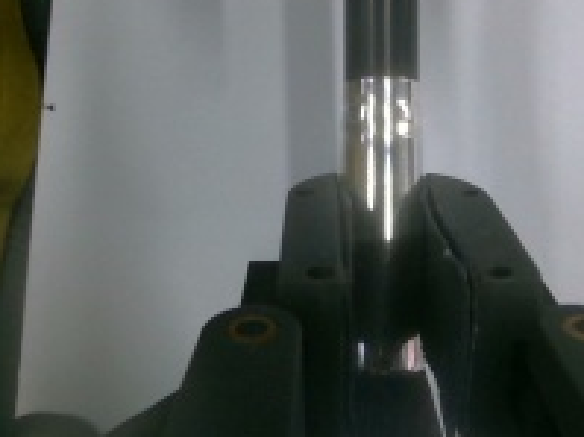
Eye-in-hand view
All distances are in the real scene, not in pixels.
- Distance (the spot at (315, 327), the spot at (86, 309)): 10.2 cm
- Distance (the spot at (509, 341), the spot at (517, 391)): 0.6 cm
- Distance (the spot at (394, 124), the spot at (92, 186)): 10.0 cm
- distance camera to the spot at (86, 309): 15.8 cm
- viewer distance to the spot at (509, 341): 6.9 cm
- the spot at (92, 186) z-depth: 16.1 cm
